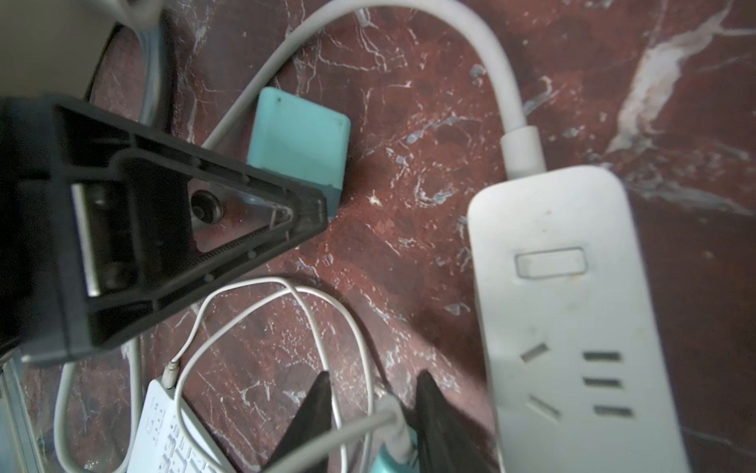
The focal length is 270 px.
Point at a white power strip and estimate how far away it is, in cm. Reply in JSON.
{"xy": [581, 396], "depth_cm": 7.1}
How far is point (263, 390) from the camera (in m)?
0.161
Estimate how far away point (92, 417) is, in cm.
26.8
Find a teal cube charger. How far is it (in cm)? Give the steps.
Pixel: (300, 133)
Endpoints: (251, 134), (344, 169)
Size in pixels = √((344 - 251)² + (169 - 134)²) = 99 px
Real size ≈ 4.3 cm
Depth = focal length · real size / size in pixels = 270 · 4.3 / 99 = 11.7 cm
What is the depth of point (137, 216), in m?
0.080
